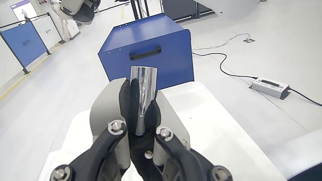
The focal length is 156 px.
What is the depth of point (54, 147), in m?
1.440
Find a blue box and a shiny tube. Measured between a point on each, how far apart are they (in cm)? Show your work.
Blue box: pixel (146, 49), depth ≈ 67.5 cm
Shiny tube: pixel (144, 85), depth ≈ 11.0 cm
Difference across the image ≈ 18.9 cm
Depth difference = 67.5 − 11.0 = 56.5 cm
Straight-line distance = √(difference across the image² + depth difference²) = √(18.9² + 56.5²) = 59.6 cm
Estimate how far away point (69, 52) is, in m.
4.568
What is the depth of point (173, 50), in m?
0.680
